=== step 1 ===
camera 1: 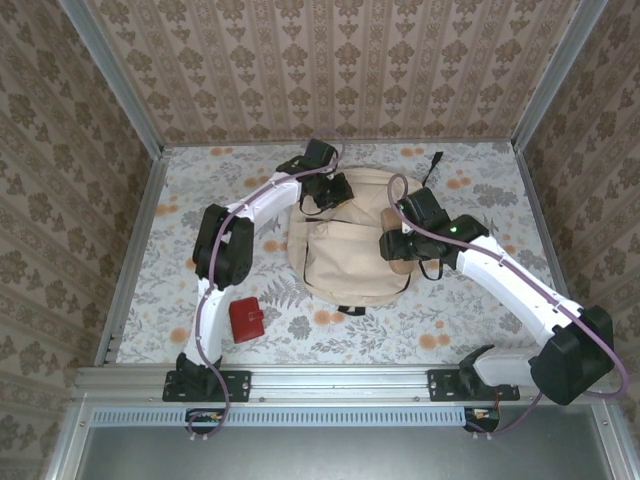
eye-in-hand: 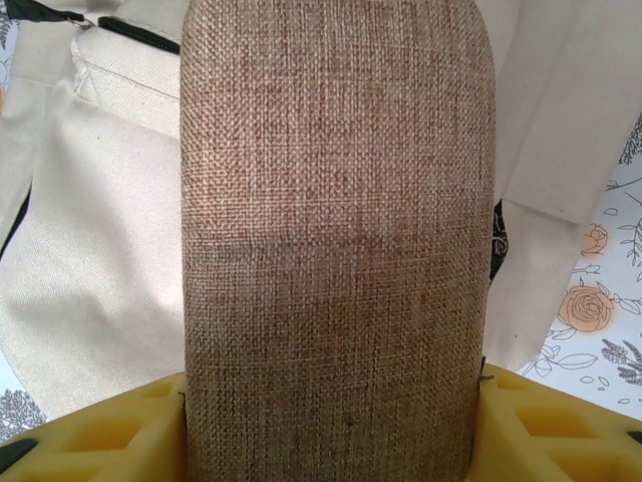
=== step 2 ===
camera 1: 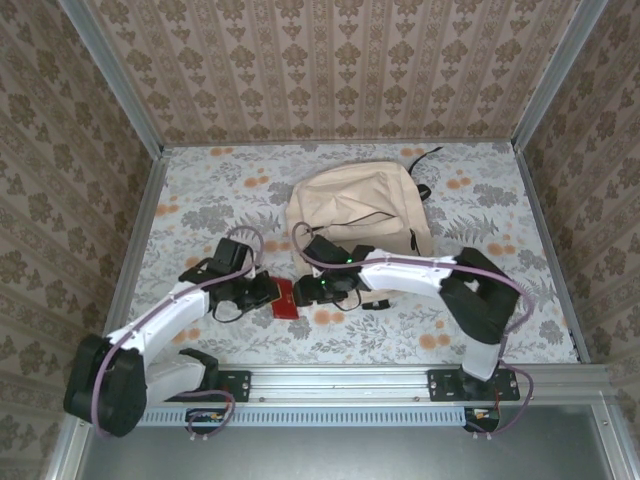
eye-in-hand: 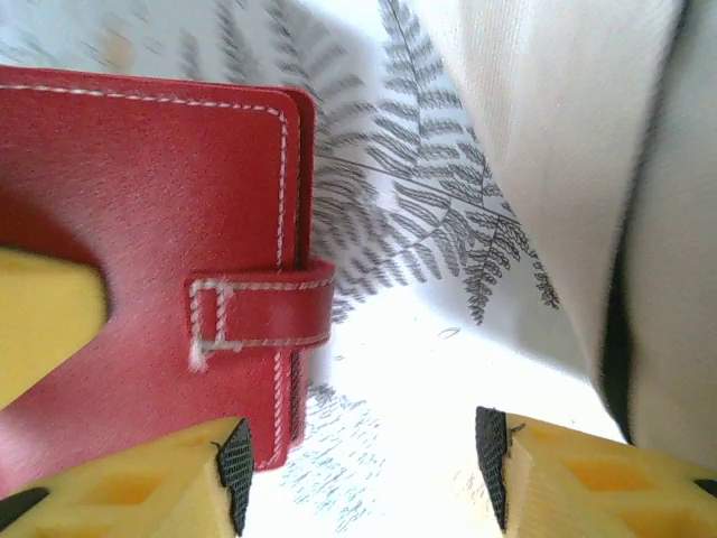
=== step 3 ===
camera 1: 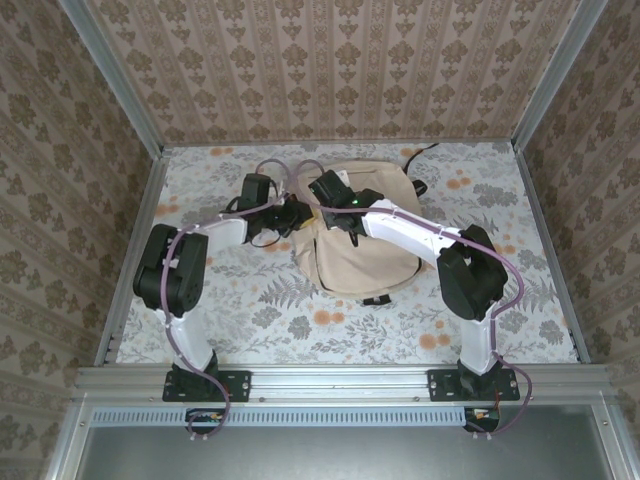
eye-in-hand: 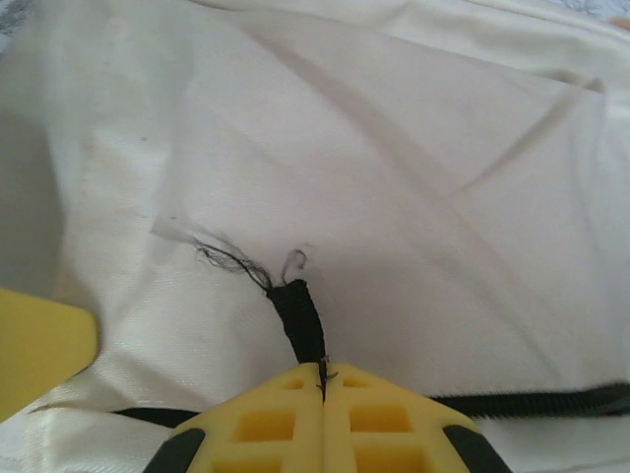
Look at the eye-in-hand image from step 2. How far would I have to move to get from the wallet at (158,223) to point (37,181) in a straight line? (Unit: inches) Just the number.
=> 1.0
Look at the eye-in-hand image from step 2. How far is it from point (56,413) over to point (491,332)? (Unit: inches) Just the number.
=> 4.3
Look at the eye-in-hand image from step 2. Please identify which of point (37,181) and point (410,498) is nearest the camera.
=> point (37,181)
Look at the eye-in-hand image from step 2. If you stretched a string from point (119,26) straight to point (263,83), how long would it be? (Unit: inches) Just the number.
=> 2.6
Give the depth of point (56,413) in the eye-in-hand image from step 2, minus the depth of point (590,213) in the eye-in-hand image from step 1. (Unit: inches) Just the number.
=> -4.7
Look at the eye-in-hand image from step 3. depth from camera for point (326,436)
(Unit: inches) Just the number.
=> 2.4
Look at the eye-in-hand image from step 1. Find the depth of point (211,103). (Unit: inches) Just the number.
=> 2.6
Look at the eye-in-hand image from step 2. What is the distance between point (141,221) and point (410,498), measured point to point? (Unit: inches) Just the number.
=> 4.6
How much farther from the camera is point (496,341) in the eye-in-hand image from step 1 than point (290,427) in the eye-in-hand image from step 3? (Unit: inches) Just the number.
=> 6.3
